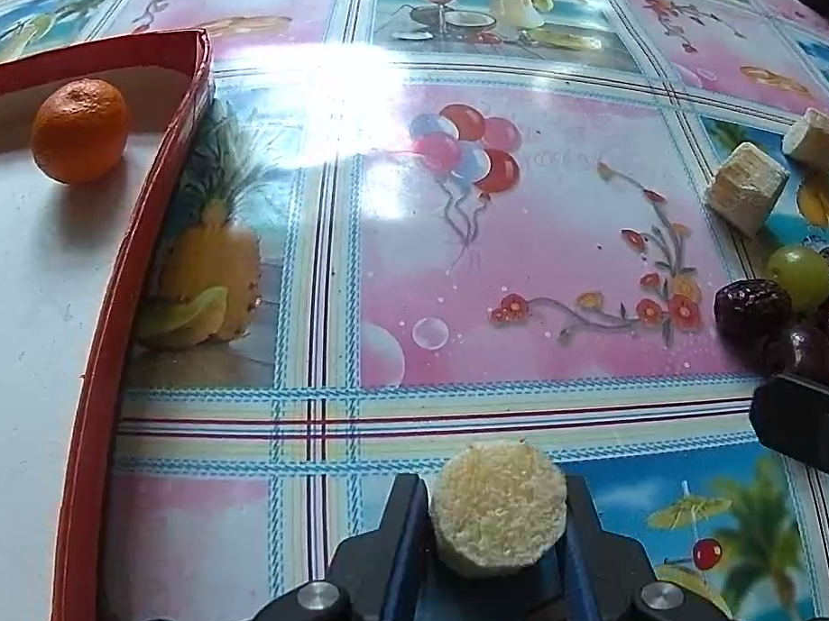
[request] Hey, how wide's the pale cut chunk located at x=498, y=500 in inches?
[reply] 1.0
[request] What's the distance to the pale cut chunk located at x=498, y=500 from the camera position in inches?
[reply] 4.1
